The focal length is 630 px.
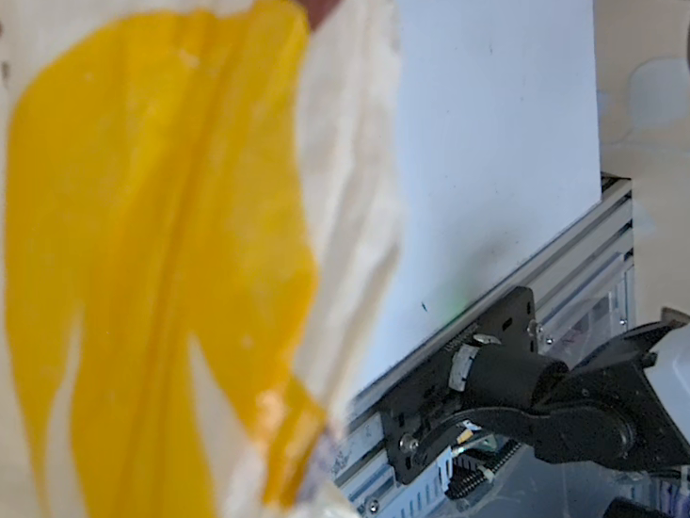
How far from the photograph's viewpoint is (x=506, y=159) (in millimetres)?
582

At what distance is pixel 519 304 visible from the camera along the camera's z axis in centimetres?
61.0

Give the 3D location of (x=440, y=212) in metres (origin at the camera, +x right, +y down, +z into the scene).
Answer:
(0.062, -0.034, 0.521)

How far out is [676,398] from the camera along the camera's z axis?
0.433 metres

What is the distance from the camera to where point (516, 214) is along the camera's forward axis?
0.606 meters

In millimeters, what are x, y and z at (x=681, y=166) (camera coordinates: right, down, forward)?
(302, -87, 748)

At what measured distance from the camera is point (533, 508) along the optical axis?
27.38 inches

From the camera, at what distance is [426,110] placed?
0.493 metres

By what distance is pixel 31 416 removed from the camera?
82 millimetres

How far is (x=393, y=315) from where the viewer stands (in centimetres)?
49.7

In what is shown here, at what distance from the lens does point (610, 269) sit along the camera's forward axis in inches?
29.95

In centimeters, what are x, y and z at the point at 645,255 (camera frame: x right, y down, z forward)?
(29.2, -0.6, 80.4)
